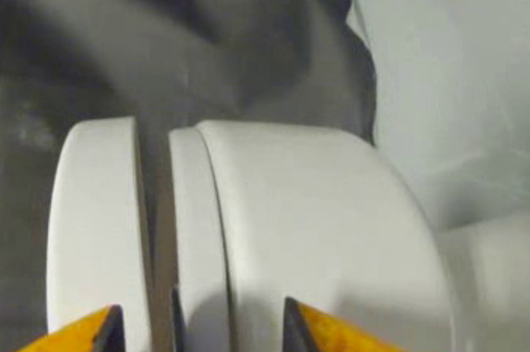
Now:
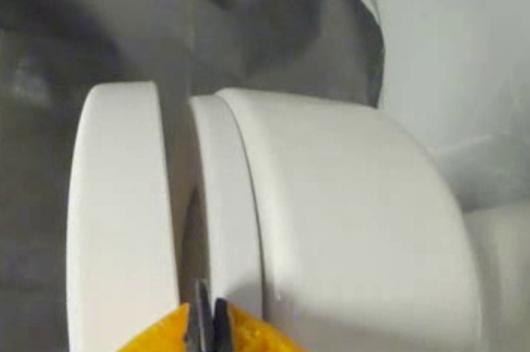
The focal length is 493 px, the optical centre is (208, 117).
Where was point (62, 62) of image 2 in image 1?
[61, 104]
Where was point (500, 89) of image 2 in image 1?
[489, 105]
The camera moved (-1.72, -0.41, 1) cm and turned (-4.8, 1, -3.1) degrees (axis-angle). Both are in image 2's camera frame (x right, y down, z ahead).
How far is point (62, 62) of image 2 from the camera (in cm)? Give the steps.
Same point in image 1: (61, 104)
Lens distortion: too large to triangulate
Estimated depth ≈ 74.2 cm
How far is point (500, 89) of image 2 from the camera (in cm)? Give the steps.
Same point in image 1: (489, 105)
Lens distortion: too large to triangulate
Estimated depth ≈ 44.7 cm
